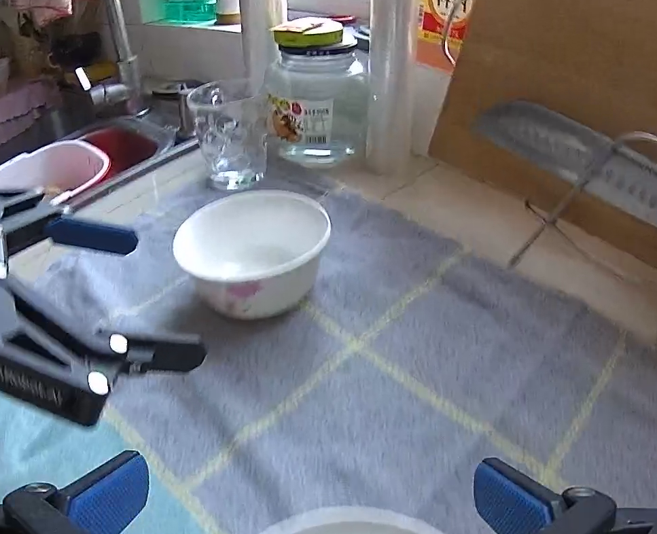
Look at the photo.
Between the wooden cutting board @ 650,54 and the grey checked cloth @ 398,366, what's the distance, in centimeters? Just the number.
30.9
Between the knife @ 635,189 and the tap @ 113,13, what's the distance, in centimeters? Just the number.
67.5
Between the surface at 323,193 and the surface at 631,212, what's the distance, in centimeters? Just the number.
28.0
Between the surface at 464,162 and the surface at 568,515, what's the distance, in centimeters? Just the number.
37.5
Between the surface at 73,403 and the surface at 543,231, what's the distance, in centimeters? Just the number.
42.2
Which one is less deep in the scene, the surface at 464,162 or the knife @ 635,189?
knife @ 635,189
